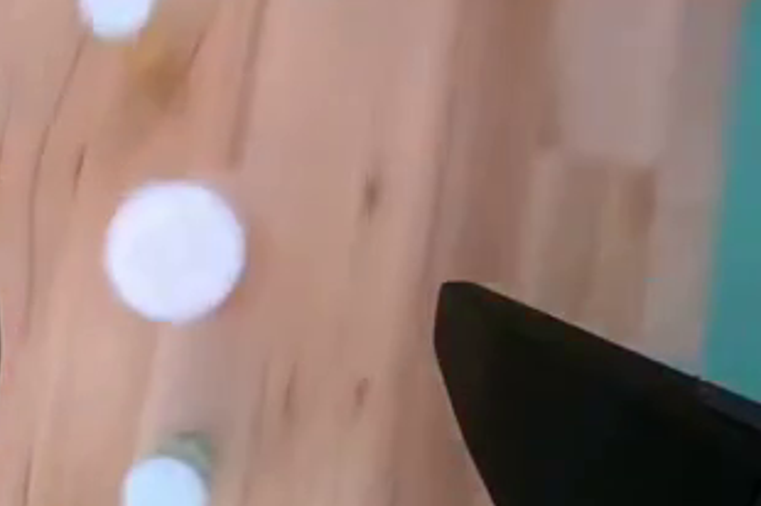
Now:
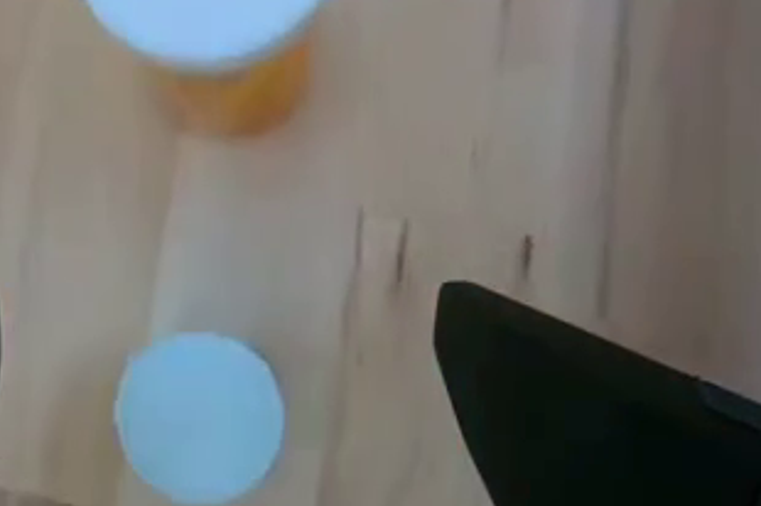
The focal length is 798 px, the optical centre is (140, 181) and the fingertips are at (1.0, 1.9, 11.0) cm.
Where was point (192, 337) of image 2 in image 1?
[164, 441]
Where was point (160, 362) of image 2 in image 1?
[144, 453]
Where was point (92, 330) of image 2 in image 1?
[103, 429]
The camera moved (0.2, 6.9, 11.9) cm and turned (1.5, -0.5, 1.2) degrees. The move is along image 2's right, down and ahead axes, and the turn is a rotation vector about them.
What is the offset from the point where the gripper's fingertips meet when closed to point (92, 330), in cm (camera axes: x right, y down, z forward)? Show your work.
Same point in image 1: (103, 429)
Lens distortion: small
Without the rotation = (103, 429) rotated by (-1.5, 0.5, -1.2) degrees = (115, 453)
Shift in y = 453 - 330 = 123 px
Pixels from centre = 453 - 181 = 272 px
Depth = (focal length * move down - pixels from centre * move ahead) / shift = (798 * 6.9 - 272 * 11.9) / 123 = (5506.2 - 3236.8) / 123 = 2269.4 / 123 = 18.5 cm
Right of the camera = (x - centre x) * depth / focal length = (92 - 140) * 18.5 / 798 = -1.1 cm
Down from the camera = (y - centre y) * depth / focal length = (330 - 181) * 18.5 / 798 = 3.5 cm
From the fingertips = (right, down, depth) - fingertips = (-1.1, 3.5, 18.5) - (1.0, 1.9, 11.0) = (-2.1, 1.6, 7.5) cm
Would the fingertips close on that exact spot? no
